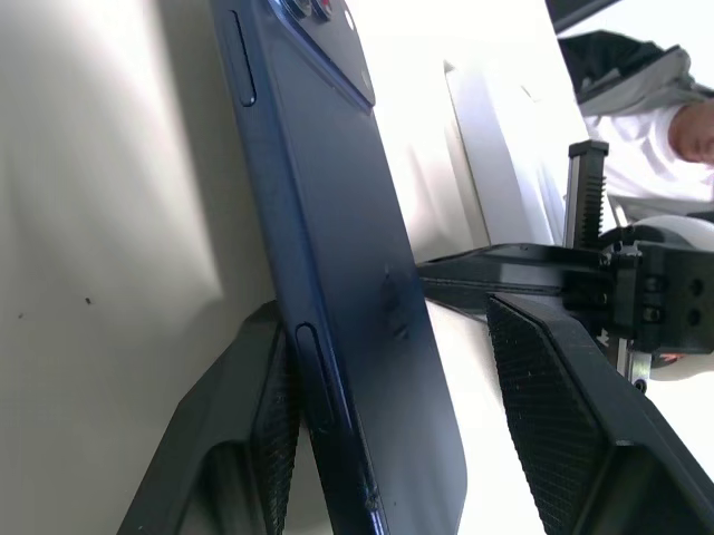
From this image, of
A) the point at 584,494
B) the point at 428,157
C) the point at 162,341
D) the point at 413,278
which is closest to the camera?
the point at 584,494

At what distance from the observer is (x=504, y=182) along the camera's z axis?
0.851 ft

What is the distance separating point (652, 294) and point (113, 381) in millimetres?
155

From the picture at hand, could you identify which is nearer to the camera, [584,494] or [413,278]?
[584,494]

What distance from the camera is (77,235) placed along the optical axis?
0.082m

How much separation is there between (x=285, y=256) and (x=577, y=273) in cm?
11.6

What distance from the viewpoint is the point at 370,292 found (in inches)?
4.14

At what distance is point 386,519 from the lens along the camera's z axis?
81 millimetres

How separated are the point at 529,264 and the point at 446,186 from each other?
0.307ft

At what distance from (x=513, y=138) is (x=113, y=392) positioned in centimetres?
26.8

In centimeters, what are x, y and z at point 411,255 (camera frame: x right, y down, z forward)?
(1.8, -0.4, 15.0)

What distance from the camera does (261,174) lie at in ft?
0.268

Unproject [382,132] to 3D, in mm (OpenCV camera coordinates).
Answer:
(11, -59, 188)

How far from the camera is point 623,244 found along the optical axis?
0.154m

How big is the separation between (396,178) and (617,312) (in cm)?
9.8

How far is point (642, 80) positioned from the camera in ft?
3.208

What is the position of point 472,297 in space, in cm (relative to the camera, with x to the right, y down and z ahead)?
(3.8, 1.0, 14.6)

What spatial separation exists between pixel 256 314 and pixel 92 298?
30 mm

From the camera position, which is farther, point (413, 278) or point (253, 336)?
point (413, 278)

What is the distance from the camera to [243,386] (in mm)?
66

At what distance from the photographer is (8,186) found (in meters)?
0.076

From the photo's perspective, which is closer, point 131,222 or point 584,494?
point 584,494

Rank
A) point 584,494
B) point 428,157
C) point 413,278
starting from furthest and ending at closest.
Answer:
point 428,157 > point 413,278 > point 584,494
